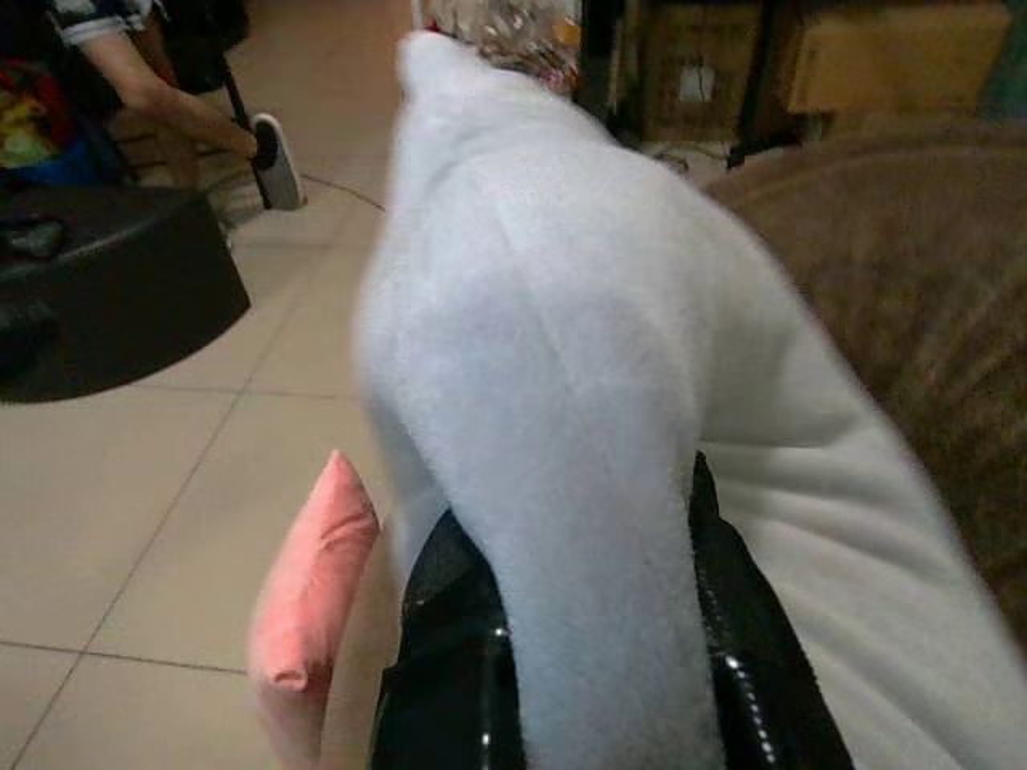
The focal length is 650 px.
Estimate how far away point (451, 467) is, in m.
0.07
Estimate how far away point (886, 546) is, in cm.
11.5
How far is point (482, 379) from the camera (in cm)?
6.4
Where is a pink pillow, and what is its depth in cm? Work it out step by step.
Pixel: (312, 581)
Edges: (271, 740), (346, 460)
Span in pixels = √((346 - 271)² + (740 - 460)²) = 290 px
Actual span ≈ 29.1 cm
Depth = focal length × actual span / span in pixels = 650 × 29.1 / 290 = 65.2 cm
